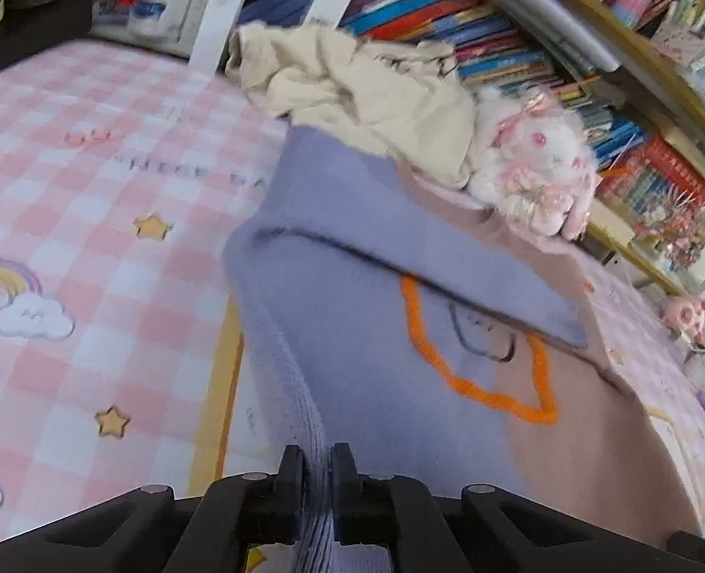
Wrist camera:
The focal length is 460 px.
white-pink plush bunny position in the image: (534, 167)
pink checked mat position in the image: (11, 197)
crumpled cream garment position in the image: (368, 87)
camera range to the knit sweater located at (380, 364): 255 millimetres
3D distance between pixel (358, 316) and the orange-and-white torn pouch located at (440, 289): Not found
